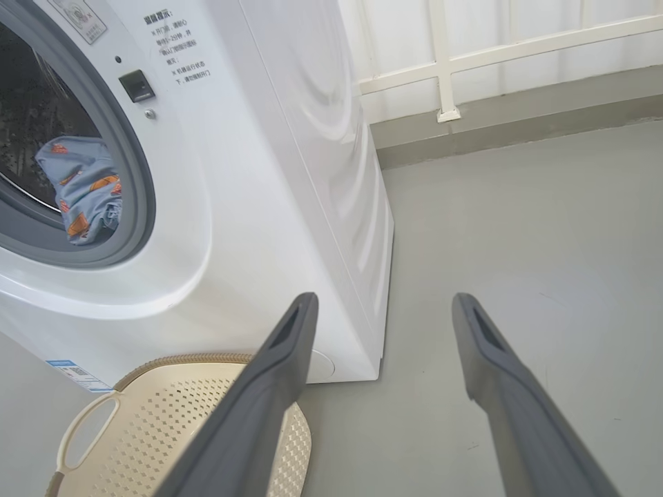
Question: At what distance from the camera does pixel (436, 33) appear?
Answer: Its depth is about 79.4cm.

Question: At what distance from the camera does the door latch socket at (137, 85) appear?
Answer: Its depth is about 28.1cm.

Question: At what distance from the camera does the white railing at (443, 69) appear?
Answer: Its depth is about 83.9cm.

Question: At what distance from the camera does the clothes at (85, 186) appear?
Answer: Its depth is about 43.8cm.

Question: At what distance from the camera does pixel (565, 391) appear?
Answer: Its depth is about 37.3cm.

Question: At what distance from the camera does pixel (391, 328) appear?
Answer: Its depth is about 54.5cm.

